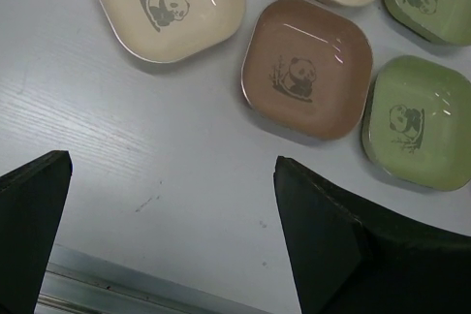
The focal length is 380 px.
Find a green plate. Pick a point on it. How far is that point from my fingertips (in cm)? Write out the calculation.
Where the fingertips would meet: pixel (169, 162), depth ~ 14.9 cm
Green plate: pixel (421, 131), depth ~ 45.6 cm
Ahead = object depth - fingertip depth = 45.6 - 14.9 = 30.7 cm
Right of the fingertips ~ 29.2 cm
Down from the fingertips ~ -0.3 cm
Distance = sqrt(ahead**2 + right**2 + down**2) = sqrt(30.7**2 + 29.2**2 + (-0.3)**2) = 42.4 cm
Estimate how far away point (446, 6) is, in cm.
49.1
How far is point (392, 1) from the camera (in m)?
0.450
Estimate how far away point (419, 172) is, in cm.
44.6
